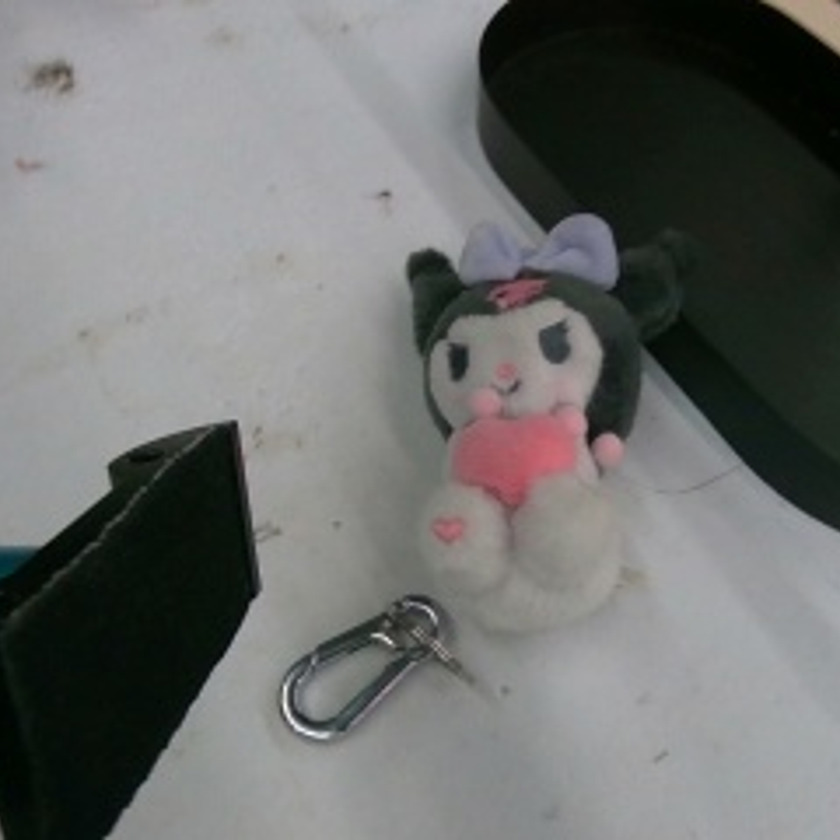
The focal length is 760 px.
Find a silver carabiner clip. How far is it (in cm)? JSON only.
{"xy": [411, 628], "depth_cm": 20.7}
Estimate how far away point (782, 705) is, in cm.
21.1
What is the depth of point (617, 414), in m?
0.21
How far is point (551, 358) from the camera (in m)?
0.20
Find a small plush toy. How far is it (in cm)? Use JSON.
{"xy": [533, 323], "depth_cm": 20.2}
